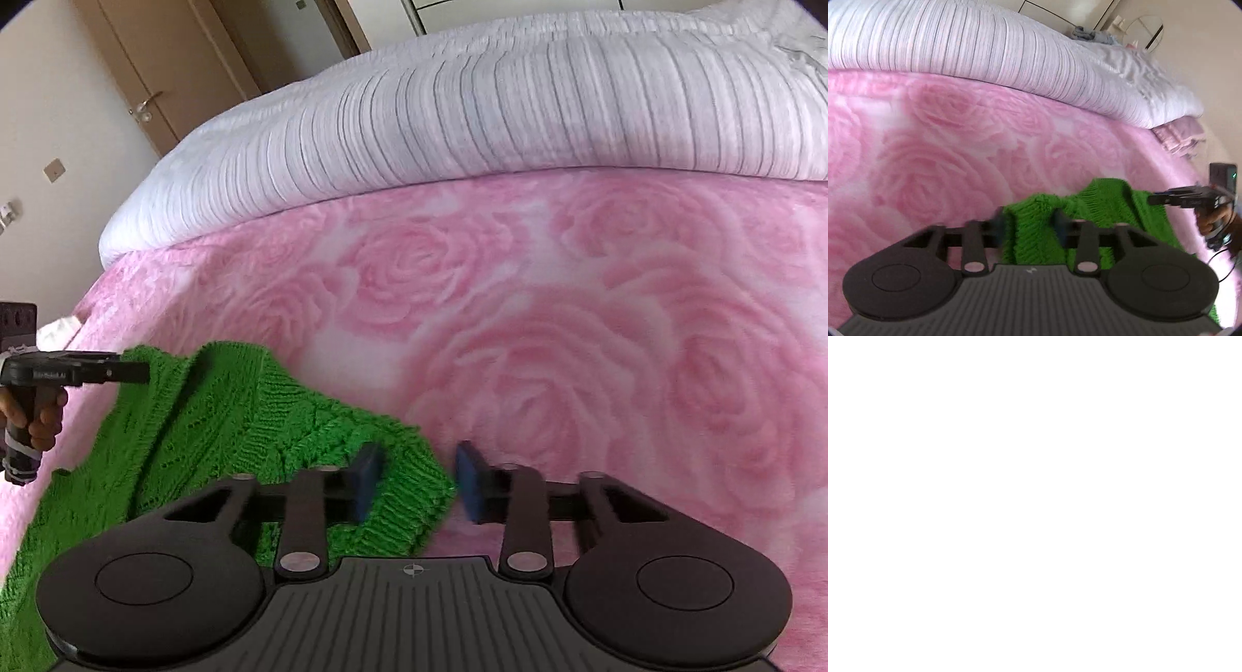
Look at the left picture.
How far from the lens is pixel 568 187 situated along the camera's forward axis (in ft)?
0.85

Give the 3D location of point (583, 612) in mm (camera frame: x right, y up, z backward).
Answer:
(25, -37, -43)

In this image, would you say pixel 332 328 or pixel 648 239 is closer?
pixel 648 239

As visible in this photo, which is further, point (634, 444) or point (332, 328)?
point (332, 328)

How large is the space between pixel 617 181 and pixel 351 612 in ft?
1.02

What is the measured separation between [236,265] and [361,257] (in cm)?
18.4

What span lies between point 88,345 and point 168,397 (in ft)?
1.55

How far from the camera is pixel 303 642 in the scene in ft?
0.13

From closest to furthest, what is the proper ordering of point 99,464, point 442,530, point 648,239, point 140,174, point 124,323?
point 442,530 → point 648,239 → point 99,464 → point 124,323 → point 140,174

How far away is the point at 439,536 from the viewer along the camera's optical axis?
132 mm

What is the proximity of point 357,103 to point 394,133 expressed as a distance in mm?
61

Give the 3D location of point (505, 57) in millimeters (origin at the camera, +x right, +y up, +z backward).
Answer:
(83, 264, -257)

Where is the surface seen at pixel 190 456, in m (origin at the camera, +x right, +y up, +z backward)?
(-0.144, -0.065, -0.216)

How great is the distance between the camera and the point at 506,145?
0.27 m

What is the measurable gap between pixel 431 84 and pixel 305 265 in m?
0.20

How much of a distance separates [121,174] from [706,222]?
2167 millimetres

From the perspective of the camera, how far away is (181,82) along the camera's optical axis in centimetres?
132.3

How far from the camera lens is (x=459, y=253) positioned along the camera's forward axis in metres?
0.26

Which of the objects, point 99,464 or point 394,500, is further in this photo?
point 99,464

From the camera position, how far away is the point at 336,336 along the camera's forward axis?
0.25 m

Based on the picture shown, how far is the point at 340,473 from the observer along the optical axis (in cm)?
9.7

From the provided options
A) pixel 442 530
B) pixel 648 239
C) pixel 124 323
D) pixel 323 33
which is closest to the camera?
pixel 442 530

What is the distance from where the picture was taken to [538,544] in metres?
0.06
